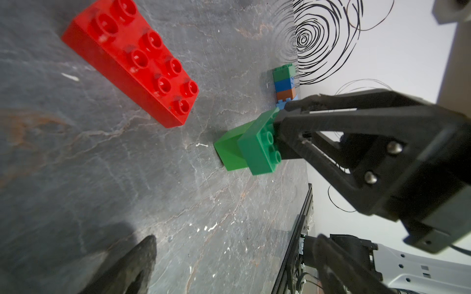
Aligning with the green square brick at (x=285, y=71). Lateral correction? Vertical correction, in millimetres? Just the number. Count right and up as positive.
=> 101, 68
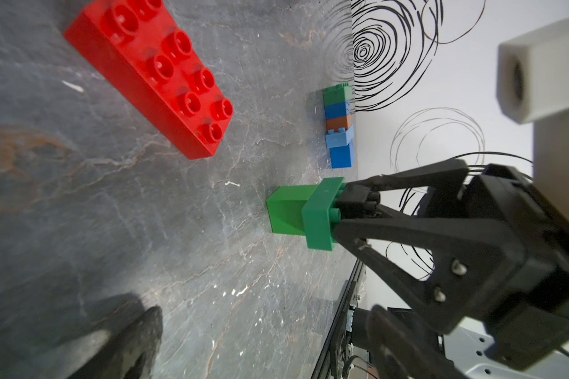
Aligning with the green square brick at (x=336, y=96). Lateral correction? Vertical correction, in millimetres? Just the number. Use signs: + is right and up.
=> 111, 65
